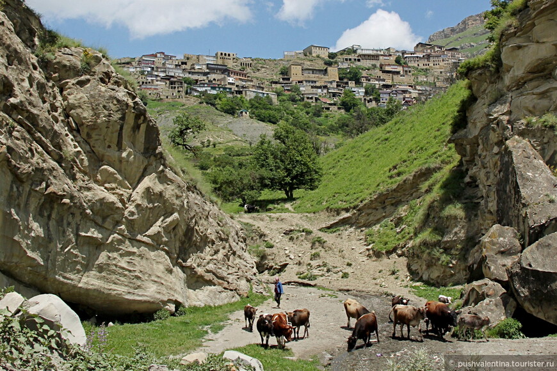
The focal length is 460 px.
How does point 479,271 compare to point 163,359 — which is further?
point 479,271

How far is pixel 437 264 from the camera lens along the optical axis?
24969mm

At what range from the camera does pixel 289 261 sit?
34.1 meters

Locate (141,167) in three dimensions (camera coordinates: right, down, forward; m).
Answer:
(-5.27, -0.70, 17.72)

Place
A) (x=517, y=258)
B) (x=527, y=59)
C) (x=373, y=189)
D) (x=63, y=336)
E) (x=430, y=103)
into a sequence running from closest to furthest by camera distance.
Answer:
(x=63, y=336)
(x=517, y=258)
(x=527, y=59)
(x=373, y=189)
(x=430, y=103)

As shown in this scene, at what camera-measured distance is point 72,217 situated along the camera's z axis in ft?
47.4

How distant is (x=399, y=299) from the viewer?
18.5 metres

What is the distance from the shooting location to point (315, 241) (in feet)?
113

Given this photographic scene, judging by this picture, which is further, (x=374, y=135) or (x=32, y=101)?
(x=374, y=135)

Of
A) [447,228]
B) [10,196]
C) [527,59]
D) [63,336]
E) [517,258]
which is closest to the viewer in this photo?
[63,336]

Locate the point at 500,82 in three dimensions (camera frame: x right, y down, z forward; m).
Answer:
(11.22, -5.20, 23.38)

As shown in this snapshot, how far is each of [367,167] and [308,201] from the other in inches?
251

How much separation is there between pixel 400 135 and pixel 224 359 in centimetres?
3860

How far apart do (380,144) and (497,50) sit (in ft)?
77.4

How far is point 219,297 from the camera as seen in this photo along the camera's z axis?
827 inches

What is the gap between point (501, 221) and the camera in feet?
62.8

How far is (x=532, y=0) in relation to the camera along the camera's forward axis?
20.0 metres

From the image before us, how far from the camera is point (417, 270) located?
87.7 feet

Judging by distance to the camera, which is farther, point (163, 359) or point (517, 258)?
point (517, 258)

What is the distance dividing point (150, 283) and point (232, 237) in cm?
899

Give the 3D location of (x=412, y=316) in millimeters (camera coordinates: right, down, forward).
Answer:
(4141, 4042, 14266)

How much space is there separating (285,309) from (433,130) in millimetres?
26077

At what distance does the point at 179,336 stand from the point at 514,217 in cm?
1279
